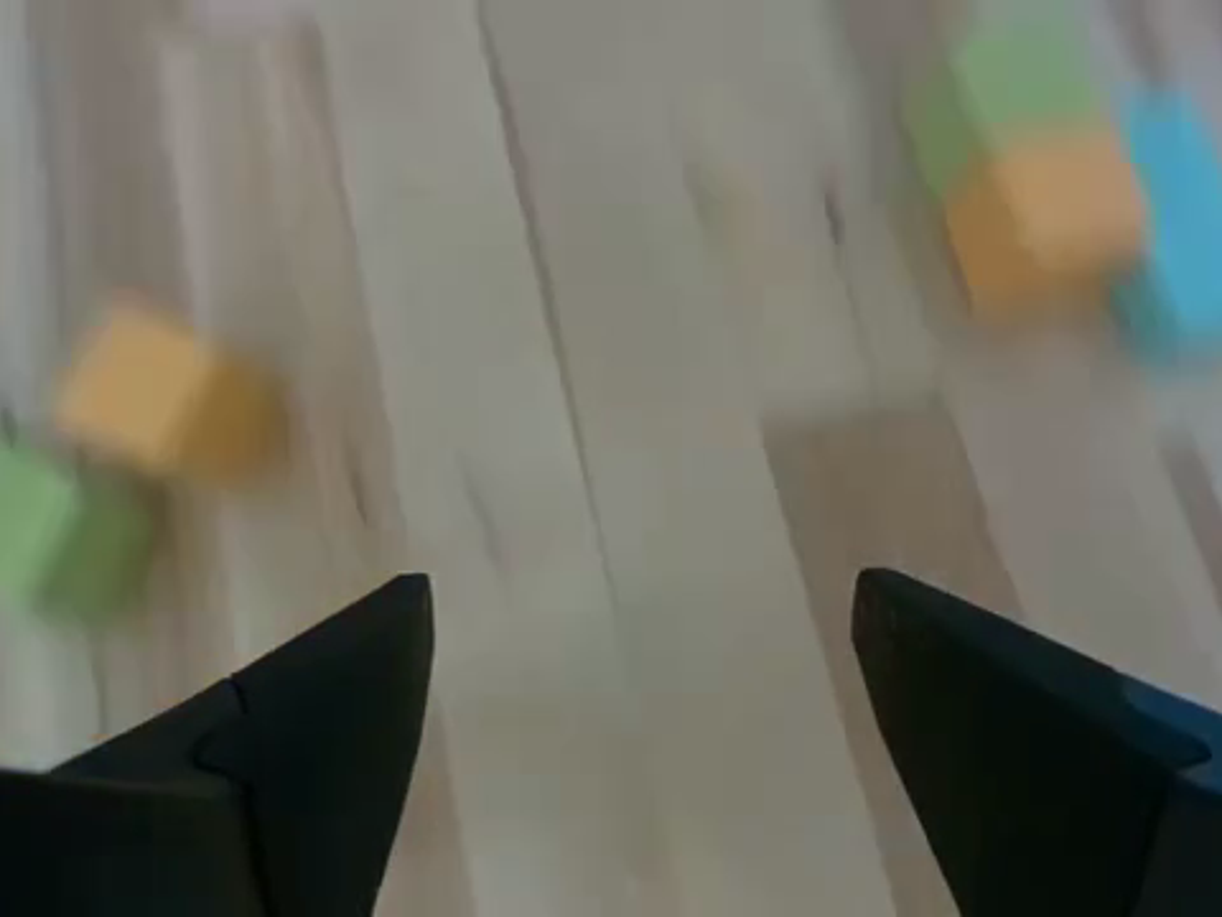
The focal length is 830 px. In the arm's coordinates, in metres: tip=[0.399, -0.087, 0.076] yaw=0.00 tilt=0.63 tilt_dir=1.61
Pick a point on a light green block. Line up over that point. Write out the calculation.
Light green block: pixel (36, 531)
Where the gripper would land: (626, 648)
Error right in the picture ≈ -0.122 m
Error up in the picture ≈ 0.023 m
Picture right, in the arm's axes = (cos(yaw), sin(yaw)) = (cos(0.00), sin(0.00)) = (1.000, 0.000)
Picture up, in the arm's axes = (-sin(yaw), cos(yaw)) = (0.000, 1.000)
Move = error right × picture right + error up × picture up = -0.122 × (1.000, 0.000) + 0.023 × (0.000, 1.000) = (-0.122, 0.023) m
Target = tip + move = (0.399, -0.087) + (-0.122, 0.023) = (0.277, -0.064) m
Length of the move = √((-0.122)² + 0.023²) = 0.124 m
Already lined up (within 0.02 m)? 0.124 ≥ 0.02, so no
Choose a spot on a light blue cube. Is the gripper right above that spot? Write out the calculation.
Light blue cube: pixel (1202, 296)
Where the gripper would land: (626, 648)
Error right in the picture ≈ 0.131 m
Error up in the picture ≈ 0.075 m
Picture right, in the arm's axes = (cos(yaw), sin(yaw)) = (cos(0.00), sin(0.00)) = (1.000, 0.000)
Picture up, in the arm's axes = (-sin(yaw), cos(yaw)) = (0.000, 1.000)
Move = error right × picture right + error up × picture up = 0.131 × (1.000, 0.000) + 0.075 × (0.000, 1.000) = (0.131, 0.075) m
Target = tip + move = (0.399, -0.087) + (0.131, 0.075) = (0.530, -0.012) m
Length of the move = √(0.131² + 0.075²) = 0.151 m
Lined up (within 0.02 m)? 0.151 ≥ 0.02, so no
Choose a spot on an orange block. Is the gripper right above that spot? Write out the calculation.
Orange block: pixel (1050, 212)
Where the gripper would land: (626, 648)
Error right in the picture ≈ 0.092 m
Error up in the picture ≈ 0.089 m
Picture right, in the arm's axes = (cos(yaw), sin(yaw)) = (cos(0.00), sin(0.00)) = (1.000, 0.000)
Picture up, in the arm's axes = (-sin(yaw), cos(yaw)) = (0.000, 1.000)
Move = error right × picture right + error up × picture up = 0.092 × (1.000, 0.000) + 0.089 × (0.000, 1.000) = (0.092, 0.089) m
Target = tip + move = (0.399, -0.087) + (0.092, 0.089) = (0.491, 0.002) m
Length of the move = √(0.092² + 0.089²) = 0.128 m
Lined up (within 0.02 m)? 0.128 ≥ 0.02, so no
